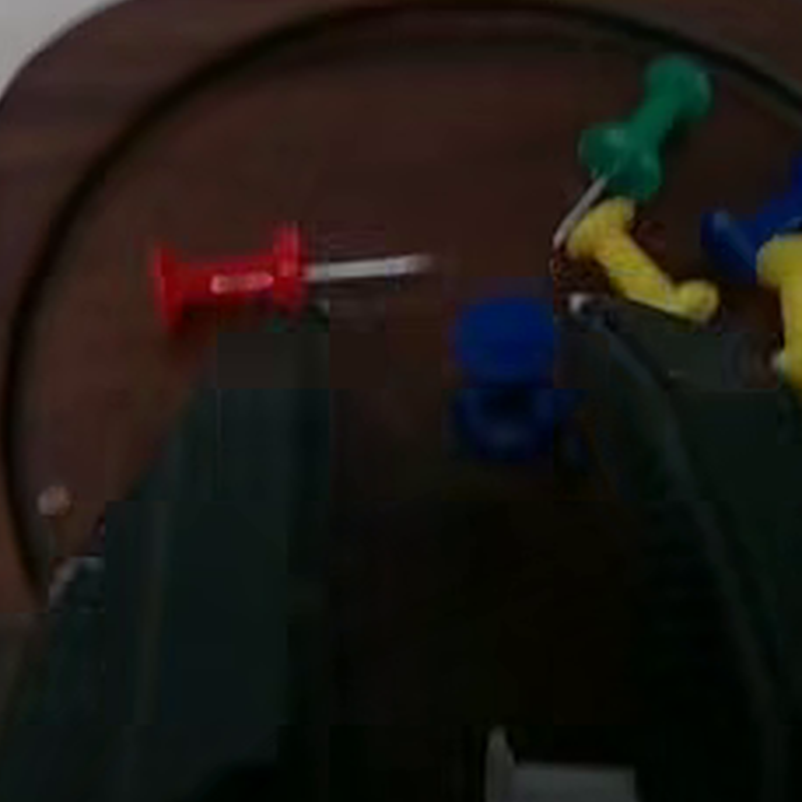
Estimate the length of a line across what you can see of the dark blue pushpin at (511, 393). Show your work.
True size ≈ 1.4 cm
Opposite edges: (511, 299), (511, 460)
Size in the image = 460 - 299 = 161 px
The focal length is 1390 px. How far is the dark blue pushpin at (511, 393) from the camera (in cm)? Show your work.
Depth = focal length * true size / size in the image = 1390 * 1.4 / 161 = 12.1 cm
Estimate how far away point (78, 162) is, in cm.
13.4
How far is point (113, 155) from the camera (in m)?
0.136
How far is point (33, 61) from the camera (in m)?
0.141
